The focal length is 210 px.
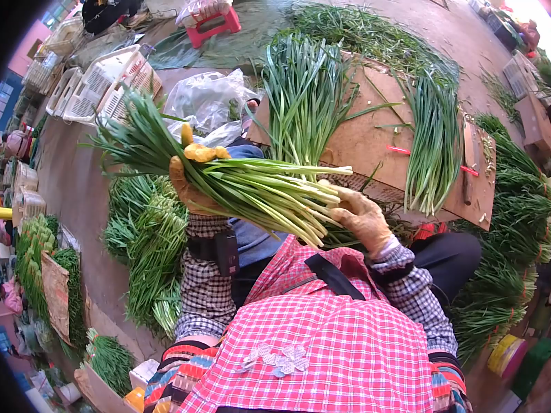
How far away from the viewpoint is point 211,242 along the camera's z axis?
0.322m

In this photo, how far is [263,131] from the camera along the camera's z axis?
49.6 centimetres

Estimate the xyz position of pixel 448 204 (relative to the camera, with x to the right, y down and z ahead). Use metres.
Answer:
(0.460, -0.012, 0.426)

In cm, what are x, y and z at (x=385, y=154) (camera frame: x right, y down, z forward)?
(26.4, -12.9, 45.4)

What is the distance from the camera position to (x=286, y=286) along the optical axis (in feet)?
1.133

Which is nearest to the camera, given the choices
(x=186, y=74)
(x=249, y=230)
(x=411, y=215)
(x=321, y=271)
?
(x=321, y=271)

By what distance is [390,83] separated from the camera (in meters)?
0.476

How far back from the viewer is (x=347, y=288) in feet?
0.963

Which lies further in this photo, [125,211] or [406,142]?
[125,211]

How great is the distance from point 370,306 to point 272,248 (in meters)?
0.247

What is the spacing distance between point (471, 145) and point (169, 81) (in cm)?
150.8

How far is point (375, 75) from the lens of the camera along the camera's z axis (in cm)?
48.2

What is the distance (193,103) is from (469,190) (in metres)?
1.249

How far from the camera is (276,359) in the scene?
17.2 cm

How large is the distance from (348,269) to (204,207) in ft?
0.904

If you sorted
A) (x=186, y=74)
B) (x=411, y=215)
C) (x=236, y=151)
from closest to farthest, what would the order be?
(x=236, y=151)
(x=411, y=215)
(x=186, y=74)

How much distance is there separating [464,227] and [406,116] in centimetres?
71.8

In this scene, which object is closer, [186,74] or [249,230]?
[249,230]

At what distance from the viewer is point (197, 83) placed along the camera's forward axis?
83.0 centimetres

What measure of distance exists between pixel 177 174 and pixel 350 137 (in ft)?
1.275

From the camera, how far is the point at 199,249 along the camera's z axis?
0.324 metres

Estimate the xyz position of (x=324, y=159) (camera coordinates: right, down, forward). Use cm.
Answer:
(11.1, -10.8, 47.1)
